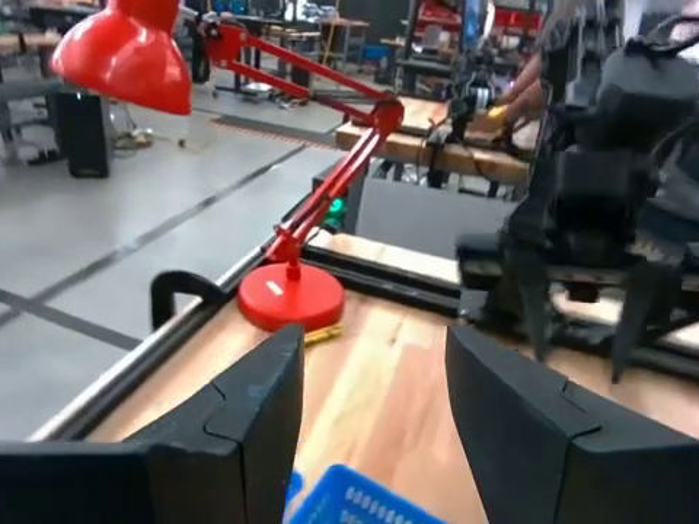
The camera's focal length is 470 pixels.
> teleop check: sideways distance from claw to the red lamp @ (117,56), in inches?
The off-center distance of the red lamp @ (117,56) from the gripper centerline is 7.6 in left.
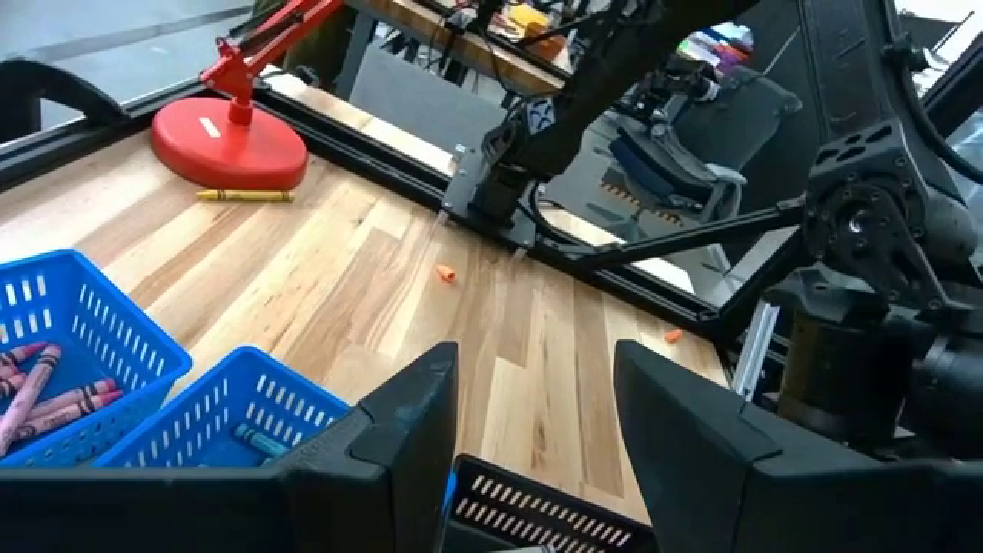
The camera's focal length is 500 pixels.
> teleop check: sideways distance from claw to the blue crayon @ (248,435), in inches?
The off-center distance of the blue crayon @ (248,435) from the gripper centerline is 6.5 in left.
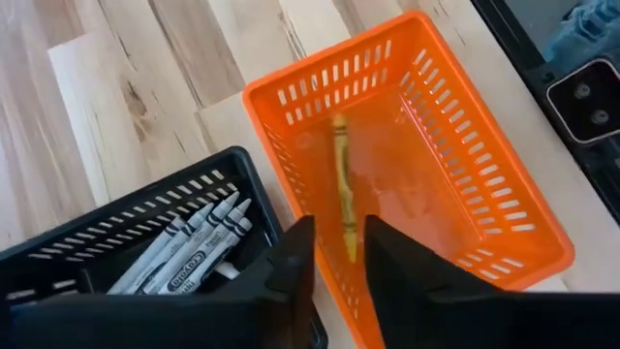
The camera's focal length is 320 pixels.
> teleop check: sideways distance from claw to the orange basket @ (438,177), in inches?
The off-center distance of the orange basket @ (438,177) from the gripper centerline is 2.9 in right.
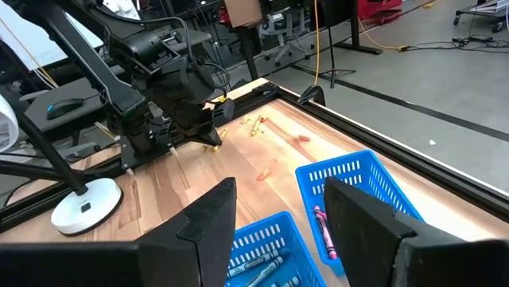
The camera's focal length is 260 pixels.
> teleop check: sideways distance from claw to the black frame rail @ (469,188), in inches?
The off-center distance of the black frame rail @ (469,188) from the gripper centerline is 10.2 in right.
